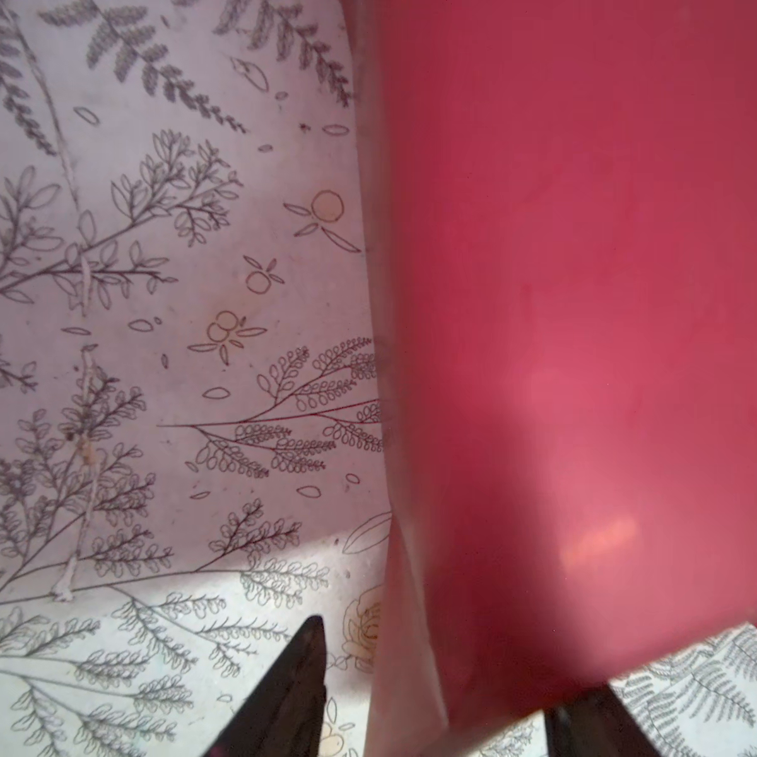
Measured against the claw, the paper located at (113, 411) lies left.
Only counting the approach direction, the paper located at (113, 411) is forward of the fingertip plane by 0.04 meters.
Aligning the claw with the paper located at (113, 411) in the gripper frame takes 0.08 meters to the left and 0.04 meters up.
